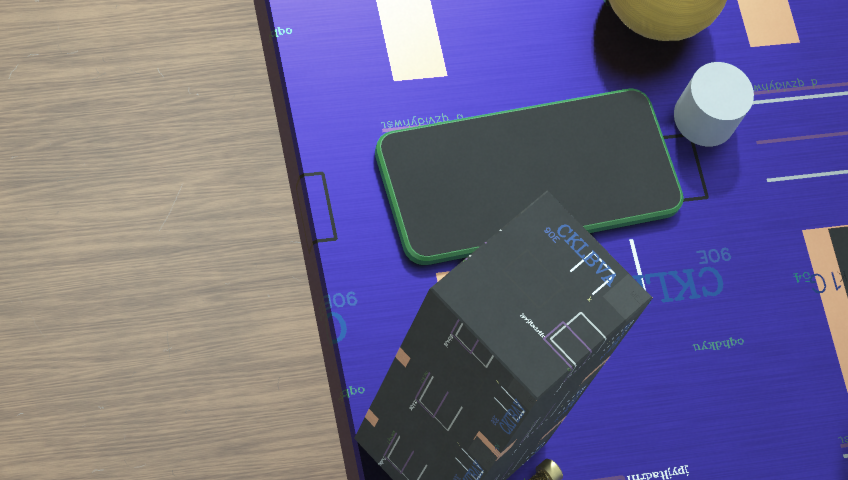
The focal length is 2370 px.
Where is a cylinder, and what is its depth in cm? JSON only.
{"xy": [713, 104], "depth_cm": 119.0}
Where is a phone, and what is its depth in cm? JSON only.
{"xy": [522, 160], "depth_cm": 118.2}
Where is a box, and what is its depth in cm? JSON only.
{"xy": [501, 351], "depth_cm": 94.2}
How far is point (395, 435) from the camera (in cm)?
107.3
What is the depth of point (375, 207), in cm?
116.5
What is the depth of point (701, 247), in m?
1.191
